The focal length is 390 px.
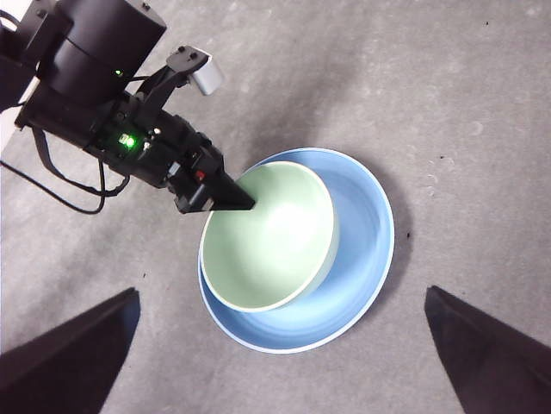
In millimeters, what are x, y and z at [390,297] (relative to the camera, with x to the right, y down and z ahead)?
(91, 77, 327)

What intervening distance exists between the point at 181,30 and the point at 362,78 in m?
0.36

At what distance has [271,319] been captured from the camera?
0.35 metres

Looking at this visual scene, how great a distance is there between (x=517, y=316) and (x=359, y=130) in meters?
0.22

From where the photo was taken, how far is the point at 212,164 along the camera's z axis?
0.33 metres

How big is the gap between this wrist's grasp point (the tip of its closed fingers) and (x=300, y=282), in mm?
228

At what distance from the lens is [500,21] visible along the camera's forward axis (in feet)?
1.28

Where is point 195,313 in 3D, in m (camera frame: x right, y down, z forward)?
(-0.089, 0.111, 0.401)

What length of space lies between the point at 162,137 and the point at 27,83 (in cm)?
9.1

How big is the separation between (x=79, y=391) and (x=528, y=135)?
0.37 metres

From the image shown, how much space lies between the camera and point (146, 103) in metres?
0.29

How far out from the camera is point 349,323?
0.31 metres

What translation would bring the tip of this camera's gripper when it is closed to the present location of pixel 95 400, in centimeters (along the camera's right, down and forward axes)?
(-4.9, 2.0, -2.3)

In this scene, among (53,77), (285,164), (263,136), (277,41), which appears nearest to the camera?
(53,77)

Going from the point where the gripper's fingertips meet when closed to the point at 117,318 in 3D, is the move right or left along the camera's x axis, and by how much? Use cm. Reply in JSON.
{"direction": "left", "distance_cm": 4.6}

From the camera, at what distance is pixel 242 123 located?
1.604 feet

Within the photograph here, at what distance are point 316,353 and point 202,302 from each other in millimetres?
134

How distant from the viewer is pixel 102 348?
0.332ft

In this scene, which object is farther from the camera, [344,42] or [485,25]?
[344,42]

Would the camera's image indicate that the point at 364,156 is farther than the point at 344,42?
No

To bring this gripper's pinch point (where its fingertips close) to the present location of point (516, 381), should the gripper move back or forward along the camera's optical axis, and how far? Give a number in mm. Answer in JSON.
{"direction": "back", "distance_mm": 42}

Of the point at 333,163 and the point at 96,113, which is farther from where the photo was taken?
the point at 333,163

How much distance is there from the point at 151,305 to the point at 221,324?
0.391 ft

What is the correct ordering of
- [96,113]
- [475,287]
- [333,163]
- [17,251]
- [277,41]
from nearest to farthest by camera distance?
[96,113] < [475,287] < [333,163] < [277,41] < [17,251]

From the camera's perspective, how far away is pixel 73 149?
2.072 ft

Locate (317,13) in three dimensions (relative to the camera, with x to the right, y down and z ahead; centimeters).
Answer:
(4.6, -25.4, 51.5)

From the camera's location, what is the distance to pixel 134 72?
0.897ft
